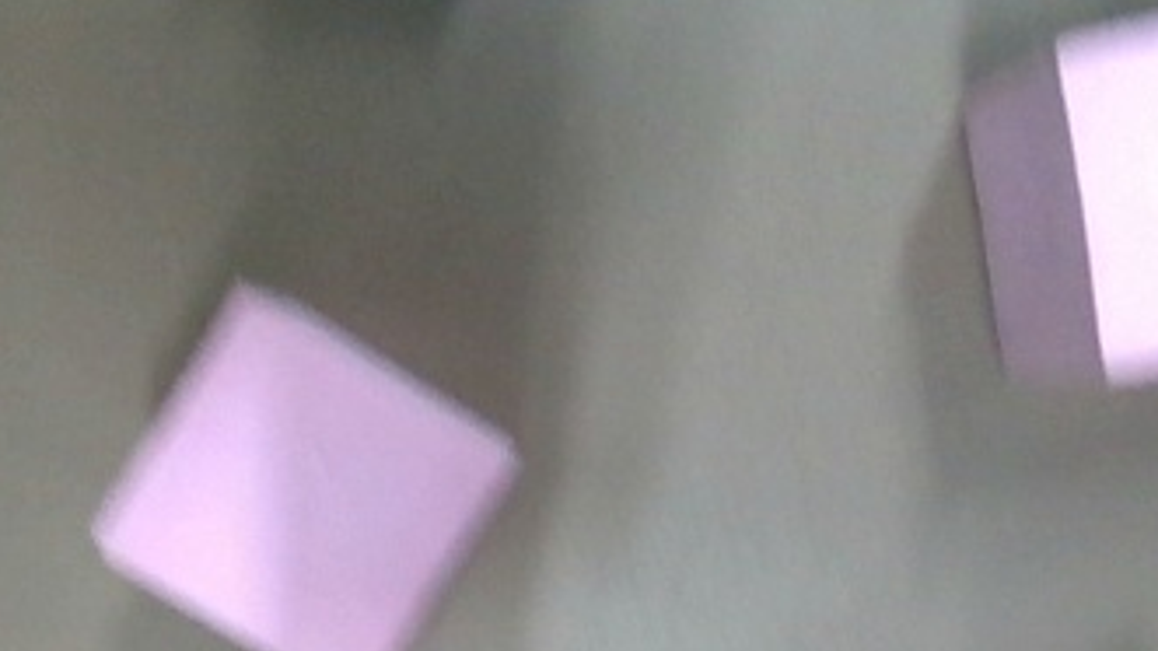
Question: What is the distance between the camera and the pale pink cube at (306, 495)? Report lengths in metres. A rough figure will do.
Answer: 0.27 m

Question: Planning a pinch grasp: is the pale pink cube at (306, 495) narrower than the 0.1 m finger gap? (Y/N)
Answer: Y

